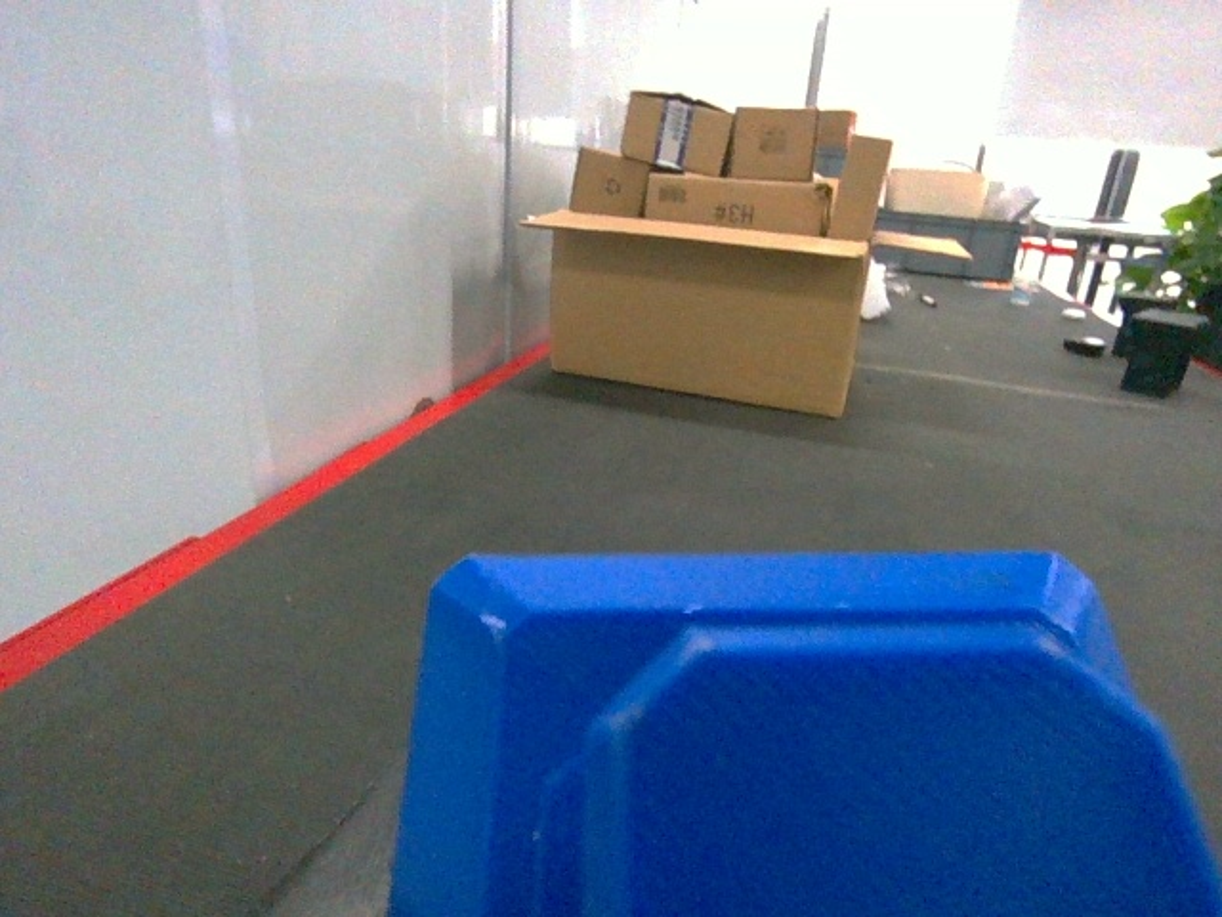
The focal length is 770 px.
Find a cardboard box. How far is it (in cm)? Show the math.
Pixel: (673, 132)
Edge pixels: (627, 122), (728, 142)
Span in pixels = sqrt((728 - 627)^2 + (142 - 122)^2) = 103 px
Real span ≈ 15.2 cm
Depth = focal length * real span / span in pixels = 770 * 15.2 / 103 = 113.6 cm
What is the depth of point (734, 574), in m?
0.082
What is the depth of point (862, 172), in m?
1.011
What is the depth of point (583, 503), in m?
0.806
